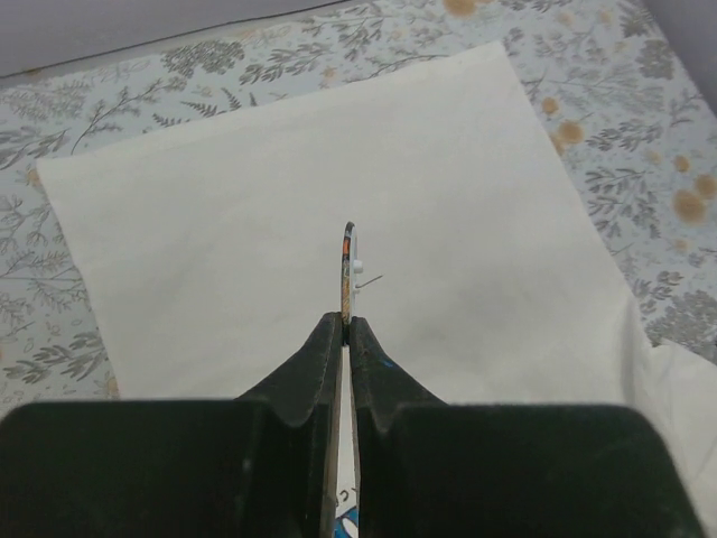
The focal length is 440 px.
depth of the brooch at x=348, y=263 Roughly 15.0 cm
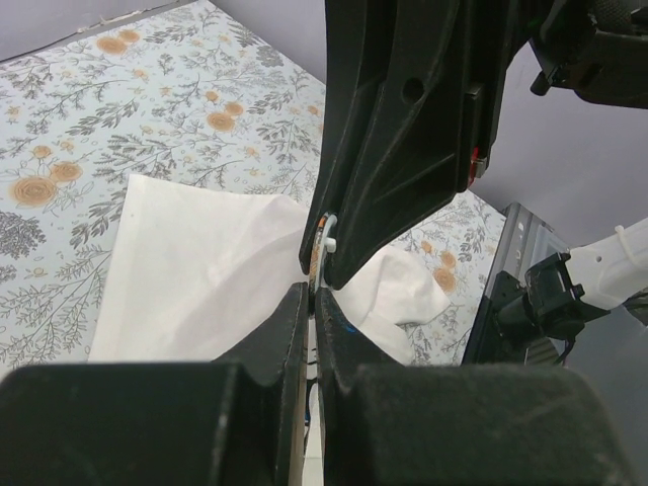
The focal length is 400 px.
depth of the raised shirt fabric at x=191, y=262 Roughly 44.8 cm
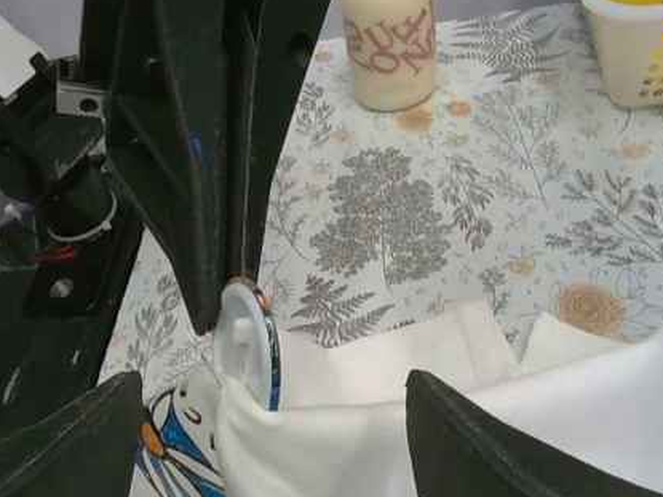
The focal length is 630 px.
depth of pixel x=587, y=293 Roughly 42.2 cm
